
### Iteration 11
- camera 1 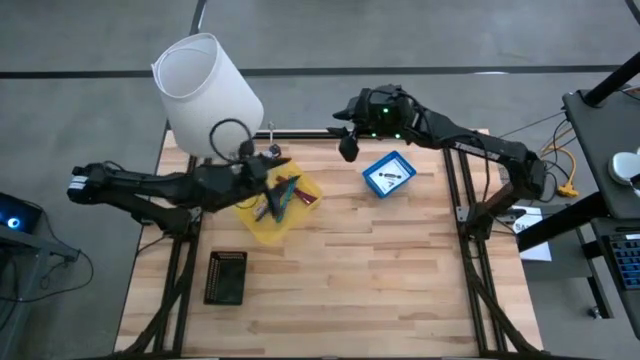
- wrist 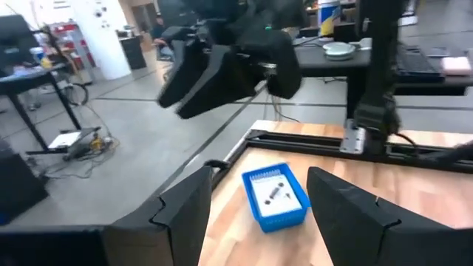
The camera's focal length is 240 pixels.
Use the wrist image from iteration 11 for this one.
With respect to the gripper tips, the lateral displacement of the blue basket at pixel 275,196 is 69 mm to the right.

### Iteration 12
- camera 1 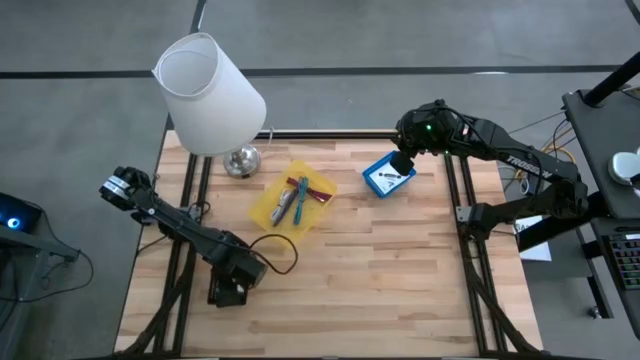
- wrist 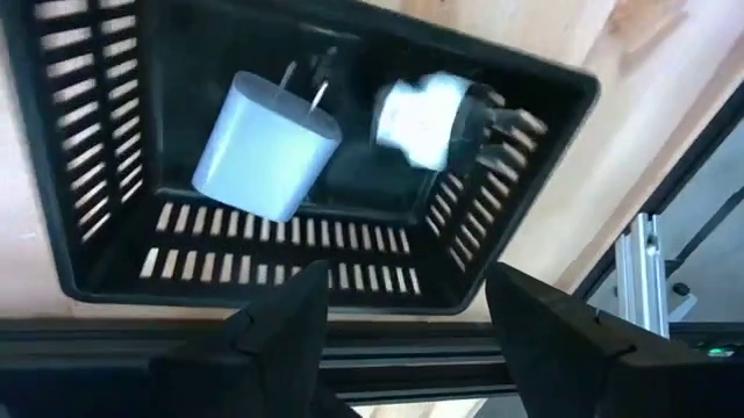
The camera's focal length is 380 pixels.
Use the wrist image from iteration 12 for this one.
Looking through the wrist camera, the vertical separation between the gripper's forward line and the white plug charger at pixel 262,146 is 32 mm up.
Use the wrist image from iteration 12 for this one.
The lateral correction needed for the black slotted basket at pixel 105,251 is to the left.
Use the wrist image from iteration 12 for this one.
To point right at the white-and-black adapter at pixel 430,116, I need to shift 10 mm to the right and 41 mm up.
